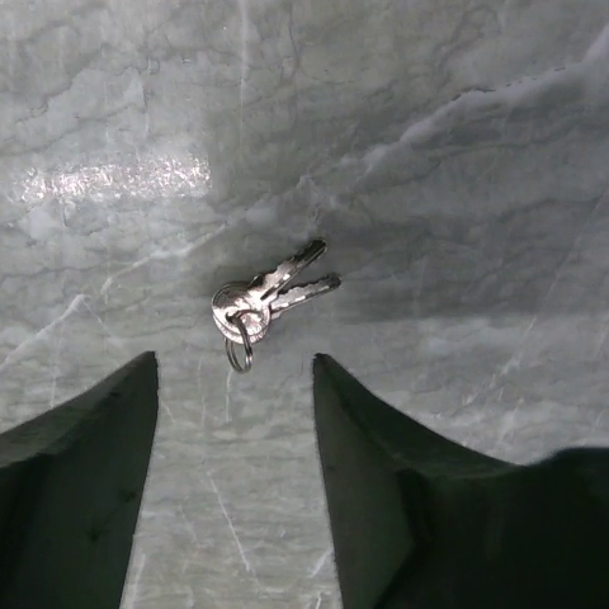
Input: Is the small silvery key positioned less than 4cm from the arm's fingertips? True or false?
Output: True.
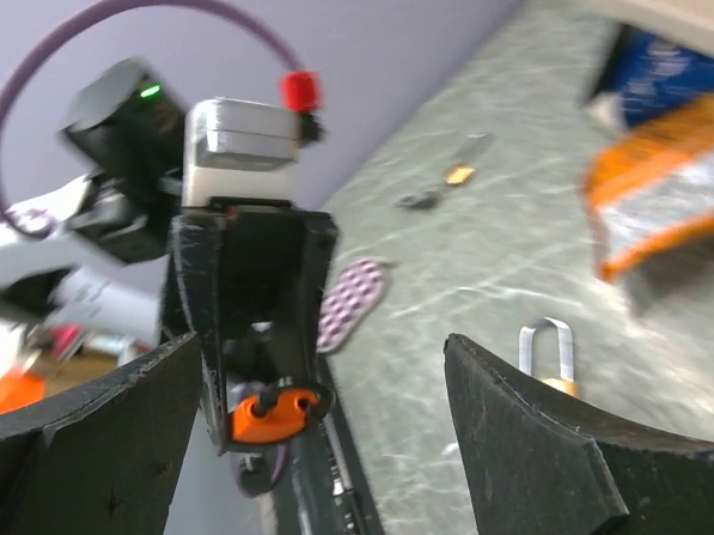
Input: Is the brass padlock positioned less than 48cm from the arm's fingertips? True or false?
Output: True.
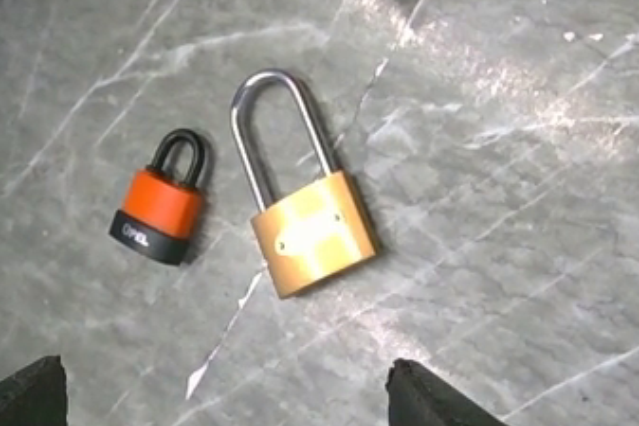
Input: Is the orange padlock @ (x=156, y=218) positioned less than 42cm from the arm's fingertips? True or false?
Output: True.
